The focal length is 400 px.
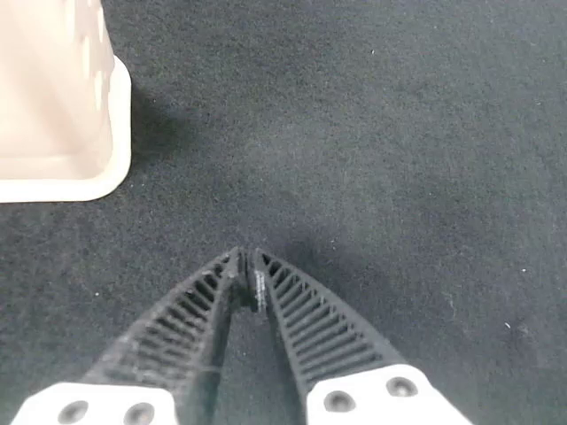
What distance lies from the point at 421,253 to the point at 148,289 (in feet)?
0.380

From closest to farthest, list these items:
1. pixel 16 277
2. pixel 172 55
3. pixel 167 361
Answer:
pixel 167 361
pixel 16 277
pixel 172 55

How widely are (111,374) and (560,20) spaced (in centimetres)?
30.4

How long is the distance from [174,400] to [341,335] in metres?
0.039

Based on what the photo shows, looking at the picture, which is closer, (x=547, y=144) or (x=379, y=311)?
(x=379, y=311)

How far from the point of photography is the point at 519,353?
172 mm

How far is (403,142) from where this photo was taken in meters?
0.196

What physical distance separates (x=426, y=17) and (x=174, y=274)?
0.633ft

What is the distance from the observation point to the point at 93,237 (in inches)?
6.11

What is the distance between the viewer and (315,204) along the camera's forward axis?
17.7 cm

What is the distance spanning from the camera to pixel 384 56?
0.211m

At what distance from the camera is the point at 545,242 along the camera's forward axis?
19.3cm

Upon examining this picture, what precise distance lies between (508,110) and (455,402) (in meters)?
0.149

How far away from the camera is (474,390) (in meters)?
0.164

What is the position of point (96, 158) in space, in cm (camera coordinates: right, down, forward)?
(-6.4, -1.7, 14.1)

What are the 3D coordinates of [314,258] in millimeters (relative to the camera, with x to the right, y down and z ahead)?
(15, 22, 169)

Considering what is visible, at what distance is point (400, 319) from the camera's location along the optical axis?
16.7 cm

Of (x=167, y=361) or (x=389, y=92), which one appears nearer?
(x=167, y=361)

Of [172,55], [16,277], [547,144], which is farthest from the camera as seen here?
[547,144]

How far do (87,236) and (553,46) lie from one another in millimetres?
272

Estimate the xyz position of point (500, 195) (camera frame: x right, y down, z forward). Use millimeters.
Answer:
(108, -5, 196)

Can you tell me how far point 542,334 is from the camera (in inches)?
6.98
